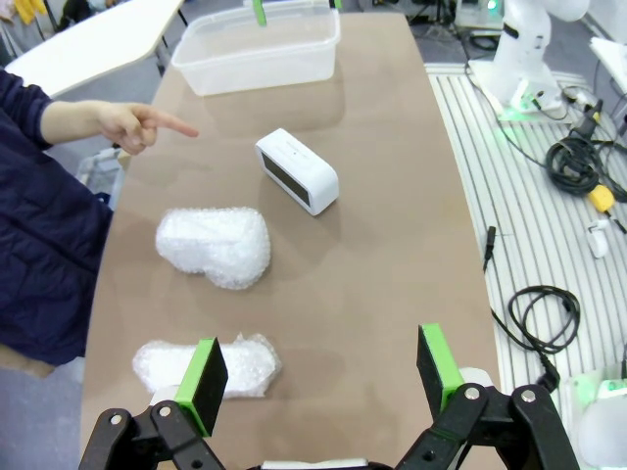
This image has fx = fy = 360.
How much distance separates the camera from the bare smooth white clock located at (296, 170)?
47.4 centimeters
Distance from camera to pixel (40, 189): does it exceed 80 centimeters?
No
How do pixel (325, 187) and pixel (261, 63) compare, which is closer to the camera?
Pixel (325, 187)
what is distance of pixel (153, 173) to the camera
60.0 centimeters
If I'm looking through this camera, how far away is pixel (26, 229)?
46.4 centimeters
